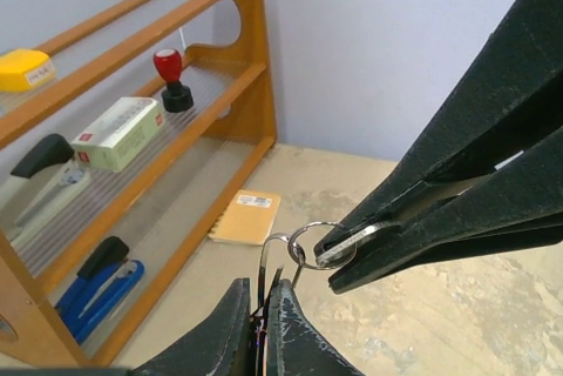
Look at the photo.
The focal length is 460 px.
Question: Which side would I find the flat silver key @ (351,246) on relative to my fingers, left or right?
Answer: Right.

